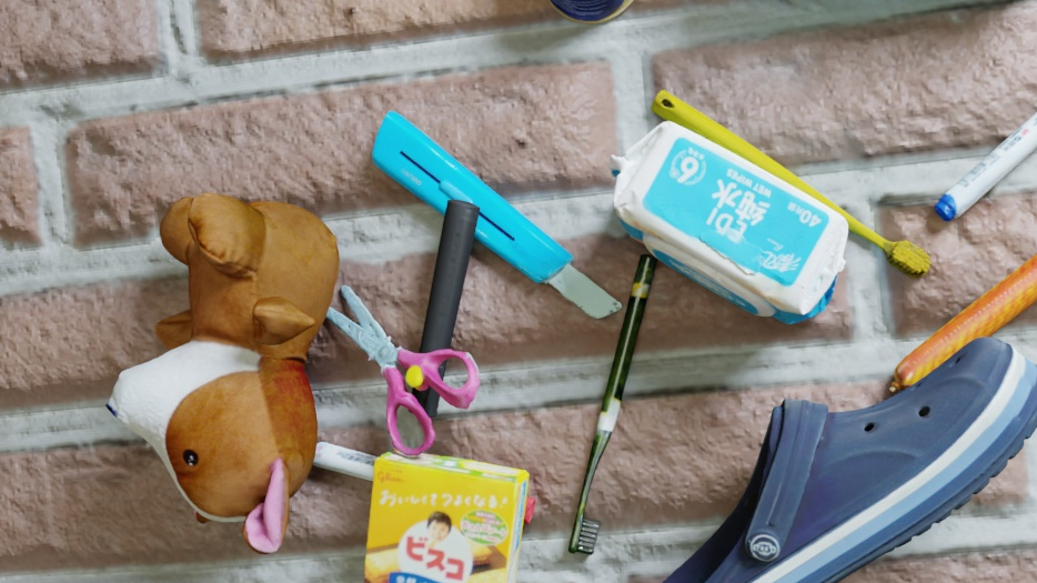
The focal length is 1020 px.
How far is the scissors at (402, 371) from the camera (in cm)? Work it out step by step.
Opposite edges: (326, 316), (474, 399)
Physical size across the view ≈ 10.2 cm
Size in the image = √((474 − 326)² + (399 − 316)²) = 170 px
Distance from the camera = focal length × physical size ÷ size in the image = 1020 × 10.2 ÷ 170 = 61.2 cm
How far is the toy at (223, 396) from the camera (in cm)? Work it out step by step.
Opposite edges: (294, 205), (200, 521)
Physical size across the view ≈ 19.1 cm
Size in the image = √((294 − 200)² + (521 − 205)²) = 330 px
Distance from the camera = focal length × physical size ÷ size in the image = 1020 × 19.1 ÷ 330 = 59.0 cm
